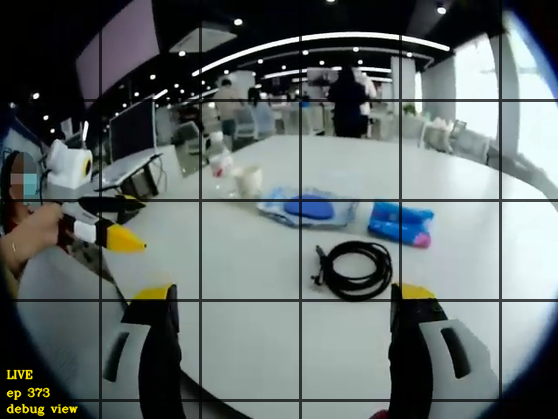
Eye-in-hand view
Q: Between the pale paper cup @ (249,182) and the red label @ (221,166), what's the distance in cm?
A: 9.2
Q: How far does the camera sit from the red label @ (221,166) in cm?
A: 43.3
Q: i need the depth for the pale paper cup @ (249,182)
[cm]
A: 40.4
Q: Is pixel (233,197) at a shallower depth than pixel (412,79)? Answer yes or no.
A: Yes
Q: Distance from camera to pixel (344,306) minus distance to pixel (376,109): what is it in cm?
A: -413.0
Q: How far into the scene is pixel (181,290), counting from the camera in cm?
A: 23.6
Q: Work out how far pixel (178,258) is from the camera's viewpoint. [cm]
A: 29.6
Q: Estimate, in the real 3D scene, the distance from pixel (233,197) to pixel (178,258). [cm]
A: 22.9
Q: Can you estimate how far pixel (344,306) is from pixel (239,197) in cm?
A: 36.7
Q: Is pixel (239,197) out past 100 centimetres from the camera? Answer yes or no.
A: No
